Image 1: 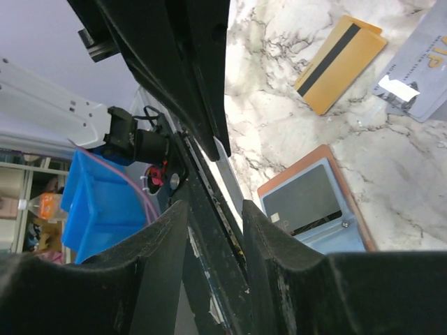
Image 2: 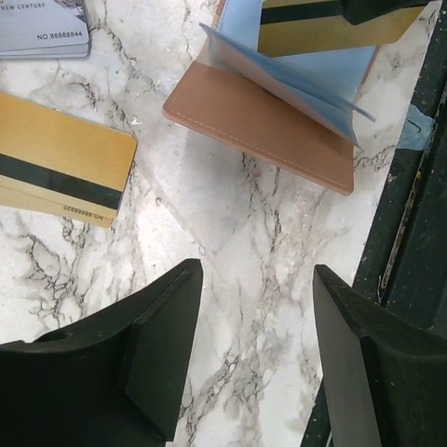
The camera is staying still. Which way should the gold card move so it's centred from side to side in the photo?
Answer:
right
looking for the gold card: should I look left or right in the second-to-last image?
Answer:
right
